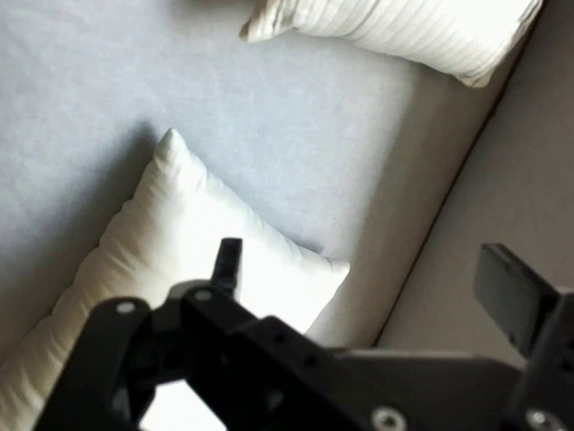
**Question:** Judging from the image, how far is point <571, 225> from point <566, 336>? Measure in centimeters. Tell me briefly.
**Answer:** Approximately 44.4 centimetres.

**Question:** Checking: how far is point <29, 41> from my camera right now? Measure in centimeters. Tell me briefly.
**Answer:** Roughly 39.9 centimetres from the viewpoint.

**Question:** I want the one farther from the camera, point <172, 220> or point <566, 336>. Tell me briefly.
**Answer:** My answer is point <172, 220>.

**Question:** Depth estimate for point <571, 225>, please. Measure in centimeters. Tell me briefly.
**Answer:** Estimated at 47.1 centimetres.

